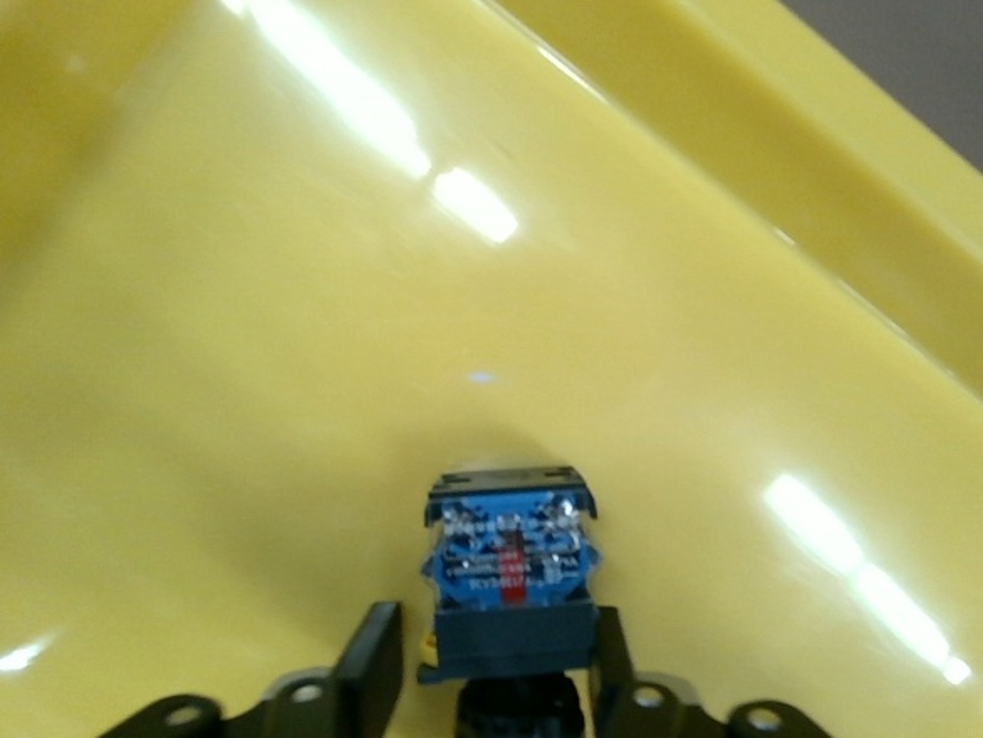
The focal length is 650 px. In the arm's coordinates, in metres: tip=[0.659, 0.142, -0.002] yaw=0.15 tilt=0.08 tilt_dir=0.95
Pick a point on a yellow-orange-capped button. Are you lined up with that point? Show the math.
Yellow-orange-capped button: at (504, 569)
Where the gripper would land: (498, 641)
Offset right in the image: about 0.001 m
Offset up in the image: about 0.029 m
Image right, in the arm's axes = (cos(yaw), sin(yaw)) = (cos(0.15), sin(0.15)) = (0.989, 0.149)
Image up, in the arm's axes = (-sin(yaw), cos(yaw)) = (-0.149, 0.989)
Move = offset right * image right + offset up * image up = 0.001 * (0.989, 0.149) + 0.029 * (-0.149, 0.989) = (-0.003, 0.029) m
Target = tip + move = (0.659, 0.142) + (-0.003, 0.029) = (0.656, 0.171) m
Distance to move = sqrt((-0.003)^2 + 0.029^2) = 0.029 m
Lined up (within 0.02 m)? 0.029 >= 0.02, so no
